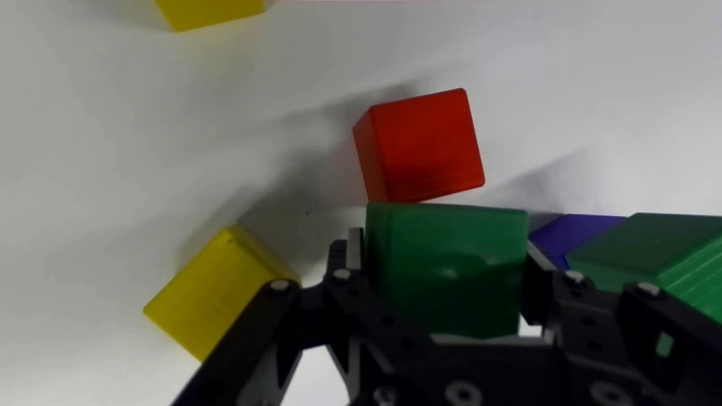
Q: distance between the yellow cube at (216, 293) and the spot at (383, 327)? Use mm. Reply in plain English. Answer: As the crow flies, the yellow cube at (216, 293) to the spot at (383, 327) is 101 millimetres.
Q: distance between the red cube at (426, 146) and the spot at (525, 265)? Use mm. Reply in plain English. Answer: As the crow flies, the red cube at (426, 146) to the spot at (525, 265) is 72 millimetres.
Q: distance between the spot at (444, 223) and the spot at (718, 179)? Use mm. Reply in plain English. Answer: As the crow flies, the spot at (444, 223) to the spot at (718, 179) is 273 millimetres.
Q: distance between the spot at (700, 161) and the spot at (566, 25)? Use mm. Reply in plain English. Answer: As the crow flies, the spot at (700, 161) to the spot at (566, 25) is 139 millimetres.
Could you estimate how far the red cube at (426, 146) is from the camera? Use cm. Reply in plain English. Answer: The red cube at (426, 146) appears at a camera distance of 18.5 centimetres.
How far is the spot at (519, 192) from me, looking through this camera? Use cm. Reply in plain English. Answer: The spot at (519, 192) has a depth from the camera of 24.8 centimetres.
